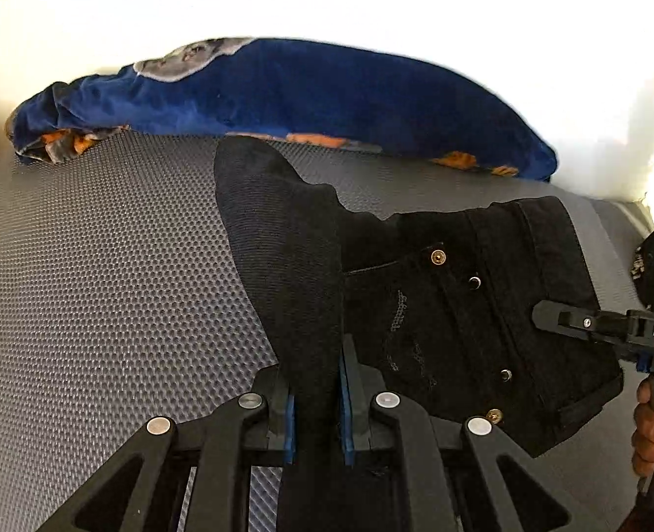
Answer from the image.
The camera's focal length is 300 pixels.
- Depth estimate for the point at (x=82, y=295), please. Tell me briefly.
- I'd say 18.1 cm.
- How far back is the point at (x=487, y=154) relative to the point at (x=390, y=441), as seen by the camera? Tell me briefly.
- About 27.7 cm further away.
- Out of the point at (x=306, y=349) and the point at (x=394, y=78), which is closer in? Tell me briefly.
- It's the point at (x=306, y=349).
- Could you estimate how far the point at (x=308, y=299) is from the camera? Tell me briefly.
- Looks like 9.6 cm.
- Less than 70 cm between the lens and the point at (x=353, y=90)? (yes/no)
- Yes.
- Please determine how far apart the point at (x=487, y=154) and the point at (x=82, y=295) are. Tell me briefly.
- That's roughly 47.1 cm.
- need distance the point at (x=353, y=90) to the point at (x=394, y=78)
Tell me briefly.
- Roughly 5.1 cm in a straight line.
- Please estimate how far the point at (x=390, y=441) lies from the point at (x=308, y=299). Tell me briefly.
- Around 5.0 cm, point to point.
